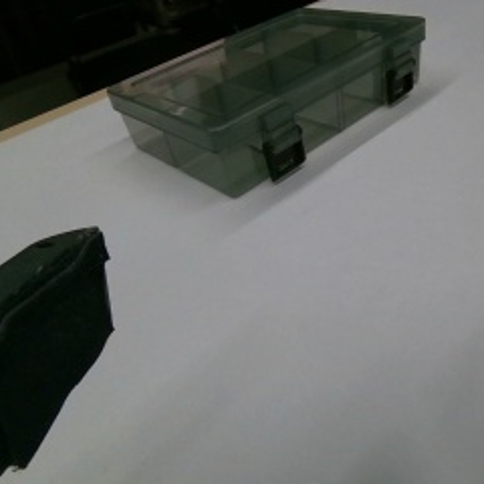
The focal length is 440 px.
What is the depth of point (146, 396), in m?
0.165
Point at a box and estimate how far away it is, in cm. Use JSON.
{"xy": [253, 122], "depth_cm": 24.0}
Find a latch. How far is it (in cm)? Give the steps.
Pixel: (285, 156)
Endpoints: (276, 108), (287, 173)
Apparent size = √((287 − 276)² + (173 − 108)²) = 66 px
True size ≈ 3.9 cm
Distance = focal length × true size / apparent size = 440 × 3.9 / 66 = 26.0 cm
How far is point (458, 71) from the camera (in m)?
0.351
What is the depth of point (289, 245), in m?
0.220
